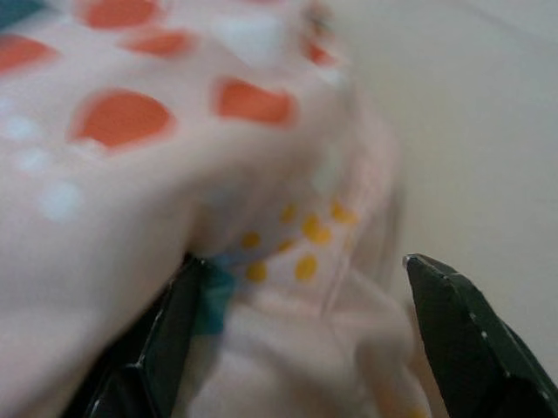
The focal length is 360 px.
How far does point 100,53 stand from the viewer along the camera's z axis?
0.093m

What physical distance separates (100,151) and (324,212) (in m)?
0.064

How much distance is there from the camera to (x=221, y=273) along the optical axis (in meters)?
0.098

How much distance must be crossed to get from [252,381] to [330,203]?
5.5 cm

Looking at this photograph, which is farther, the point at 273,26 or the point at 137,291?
the point at 273,26

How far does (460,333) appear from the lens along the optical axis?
0.079 meters

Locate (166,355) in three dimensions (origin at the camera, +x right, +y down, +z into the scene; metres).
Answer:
(-0.025, 0.032, 0.076)

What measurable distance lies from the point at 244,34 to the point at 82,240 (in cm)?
8.0

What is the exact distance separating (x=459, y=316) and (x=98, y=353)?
7.5 centimetres

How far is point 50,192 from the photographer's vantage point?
2.61 inches

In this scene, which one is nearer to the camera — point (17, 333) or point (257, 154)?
point (17, 333)

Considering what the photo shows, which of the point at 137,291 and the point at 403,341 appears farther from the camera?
the point at 403,341

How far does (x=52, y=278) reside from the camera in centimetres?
6.2

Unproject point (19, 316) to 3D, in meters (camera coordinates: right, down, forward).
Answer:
(-0.045, 0.019, 0.061)

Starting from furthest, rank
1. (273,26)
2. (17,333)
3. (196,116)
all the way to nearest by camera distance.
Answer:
(273,26) → (196,116) → (17,333)

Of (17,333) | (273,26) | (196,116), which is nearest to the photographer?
(17,333)

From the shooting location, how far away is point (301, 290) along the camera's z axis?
97mm

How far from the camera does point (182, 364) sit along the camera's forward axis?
0.087 metres

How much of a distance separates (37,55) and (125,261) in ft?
0.221

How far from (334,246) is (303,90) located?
0.047 m

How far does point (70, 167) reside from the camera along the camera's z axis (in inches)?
2.77

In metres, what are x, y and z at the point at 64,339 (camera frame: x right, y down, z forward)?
(-0.037, 0.023, 0.061)

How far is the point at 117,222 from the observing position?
0.214 feet
